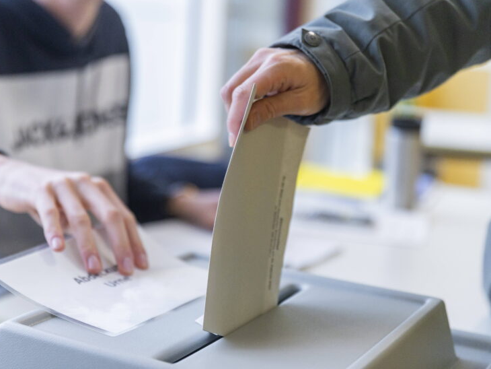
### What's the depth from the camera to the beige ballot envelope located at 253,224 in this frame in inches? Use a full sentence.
The beige ballot envelope located at 253,224 appears at a camera distance of 38.6 in.

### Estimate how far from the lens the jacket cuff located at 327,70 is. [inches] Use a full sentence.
The distance between the lens and the jacket cuff located at 327,70 is 40.2 in.

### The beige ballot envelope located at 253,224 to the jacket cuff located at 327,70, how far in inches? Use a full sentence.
From the beige ballot envelope located at 253,224 to the jacket cuff located at 327,70 it is 6.8 in.

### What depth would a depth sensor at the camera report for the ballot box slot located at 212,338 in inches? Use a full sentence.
The picture puts the ballot box slot located at 212,338 at a depth of 37.4 in.

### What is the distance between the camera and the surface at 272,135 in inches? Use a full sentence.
The camera sees the surface at 272,135 at a depth of 38.9 in.

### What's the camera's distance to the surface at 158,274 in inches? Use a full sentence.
The distance from the camera to the surface at 158,274 is 43.4 in.

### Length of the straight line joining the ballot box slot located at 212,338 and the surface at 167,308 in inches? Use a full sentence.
The real-world distance between the ballot box slot located at 212,338 and the surface at 167,308 is approximately 2.8 in.

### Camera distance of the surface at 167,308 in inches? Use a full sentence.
The surface at 167,308 is at a depth of 39.5 in.

